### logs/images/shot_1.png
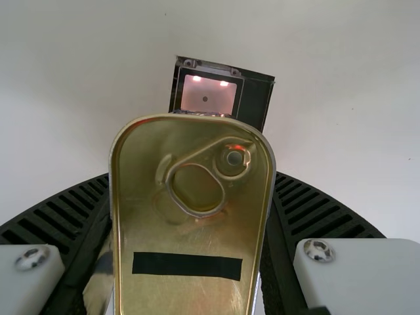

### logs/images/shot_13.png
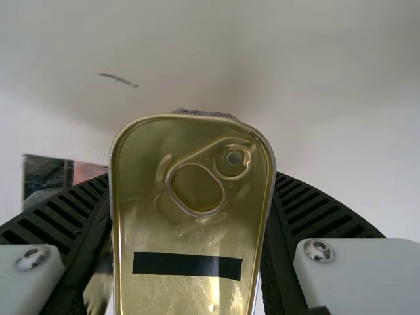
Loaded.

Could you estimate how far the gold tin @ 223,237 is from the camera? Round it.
Its depth is about 0.09 meters.
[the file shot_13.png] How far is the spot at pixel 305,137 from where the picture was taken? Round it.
The depth is 0.17 meters.
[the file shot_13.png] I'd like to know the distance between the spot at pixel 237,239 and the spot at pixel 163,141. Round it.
0.04 meters or so.
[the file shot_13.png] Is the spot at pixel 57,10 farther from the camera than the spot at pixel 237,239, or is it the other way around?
That's the spot at pixel 57,10.
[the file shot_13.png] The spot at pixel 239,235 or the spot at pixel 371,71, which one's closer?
The spot at pixel 239,235 sits closer.
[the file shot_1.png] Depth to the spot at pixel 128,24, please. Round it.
Approximately 0.16 meters.
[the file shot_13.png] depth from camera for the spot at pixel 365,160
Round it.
It's roughly 0.18 meters from the lens.
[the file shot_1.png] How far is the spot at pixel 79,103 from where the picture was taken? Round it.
Maybe 0.17 meters.
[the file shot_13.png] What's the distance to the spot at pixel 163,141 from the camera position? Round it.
Close to 0.09 meters.
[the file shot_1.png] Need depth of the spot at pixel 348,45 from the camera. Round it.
That's 0.18 meters.
